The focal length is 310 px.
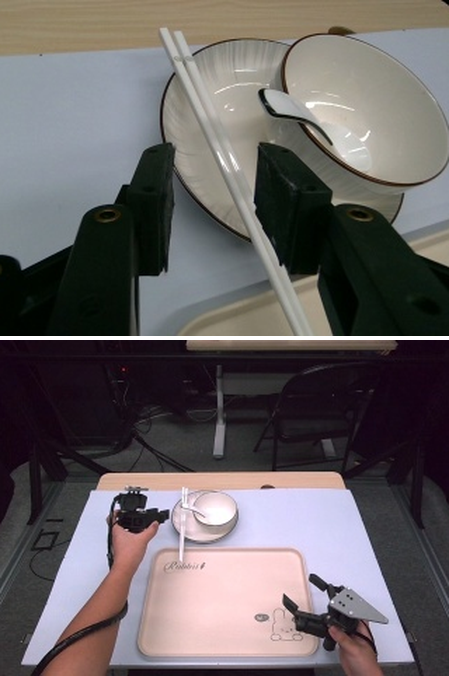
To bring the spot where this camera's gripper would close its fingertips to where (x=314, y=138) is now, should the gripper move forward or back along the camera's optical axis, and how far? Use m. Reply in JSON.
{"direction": "forward", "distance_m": 0.052}

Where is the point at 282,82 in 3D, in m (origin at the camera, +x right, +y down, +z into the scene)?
(0.032, -0.048, 0.176)

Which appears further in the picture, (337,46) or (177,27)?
(177,27)

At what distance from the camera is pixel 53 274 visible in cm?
6.6

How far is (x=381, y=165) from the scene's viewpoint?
0.221 meters

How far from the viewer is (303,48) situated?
206 millimetres

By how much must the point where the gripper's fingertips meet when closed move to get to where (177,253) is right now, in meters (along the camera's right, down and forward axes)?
(-0.028, 0.051, 0.076)

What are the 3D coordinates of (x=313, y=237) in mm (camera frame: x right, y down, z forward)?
(23, 19, 84)

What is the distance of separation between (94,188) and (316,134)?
0.456 feet

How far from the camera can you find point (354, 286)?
0.064 meters

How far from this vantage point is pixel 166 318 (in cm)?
16.9

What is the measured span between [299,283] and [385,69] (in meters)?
0.161

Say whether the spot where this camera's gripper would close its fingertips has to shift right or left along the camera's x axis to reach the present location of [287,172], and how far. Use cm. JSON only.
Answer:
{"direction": "right", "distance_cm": 1.9}

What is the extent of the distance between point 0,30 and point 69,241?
22.0 centimetres

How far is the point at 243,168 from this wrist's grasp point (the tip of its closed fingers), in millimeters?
114

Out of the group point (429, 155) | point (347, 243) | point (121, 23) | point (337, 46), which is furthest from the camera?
point (121, 23)

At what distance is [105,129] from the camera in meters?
0.215

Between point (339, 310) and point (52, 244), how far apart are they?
0.521 ft

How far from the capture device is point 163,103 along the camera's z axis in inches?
7.86

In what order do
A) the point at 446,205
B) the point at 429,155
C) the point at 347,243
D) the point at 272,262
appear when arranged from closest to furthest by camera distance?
the point at 347,243 → the point at 272,262 → the point at 429,155 → the point at 446,205

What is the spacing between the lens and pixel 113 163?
0.669 ft

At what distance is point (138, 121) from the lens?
226 mm

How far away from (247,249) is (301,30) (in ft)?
0.951

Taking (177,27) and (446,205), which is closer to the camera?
(446,205)

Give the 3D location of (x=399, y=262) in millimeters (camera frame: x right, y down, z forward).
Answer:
(34, 18, 62)

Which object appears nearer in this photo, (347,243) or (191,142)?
(347,243)

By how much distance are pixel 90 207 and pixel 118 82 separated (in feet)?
0.359
